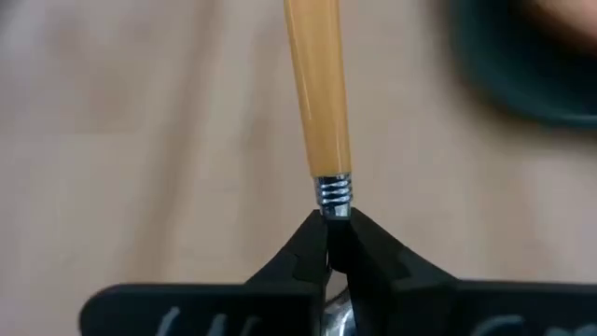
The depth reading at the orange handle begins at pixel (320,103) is 8.9 cm.
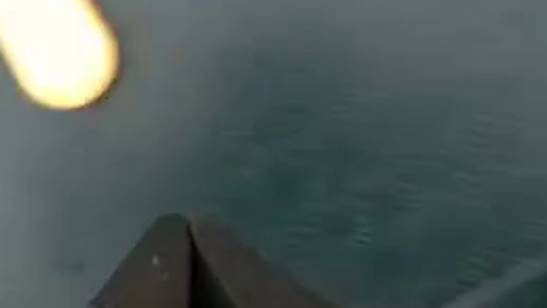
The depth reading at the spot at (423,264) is 14.9 cm.
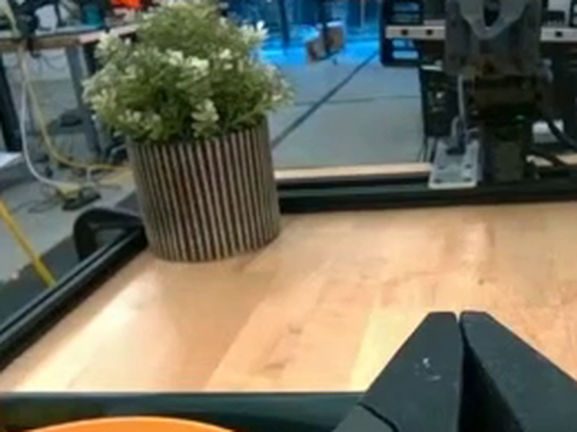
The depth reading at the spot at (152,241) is 73.5 cm.
